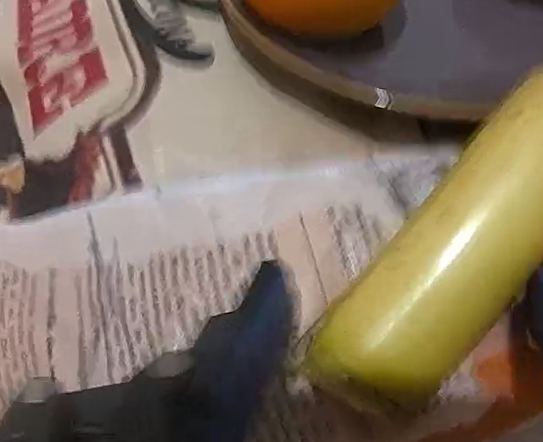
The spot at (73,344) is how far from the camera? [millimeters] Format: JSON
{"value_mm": 140}
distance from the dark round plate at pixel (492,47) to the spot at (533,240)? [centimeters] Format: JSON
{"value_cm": 10.5}
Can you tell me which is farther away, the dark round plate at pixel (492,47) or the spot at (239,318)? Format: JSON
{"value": "dark round plate at pixel (492,47)"}
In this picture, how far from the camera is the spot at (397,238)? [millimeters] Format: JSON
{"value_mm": 116}
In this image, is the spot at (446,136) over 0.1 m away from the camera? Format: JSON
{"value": true}
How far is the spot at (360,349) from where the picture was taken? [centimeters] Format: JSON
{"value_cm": 10.4}
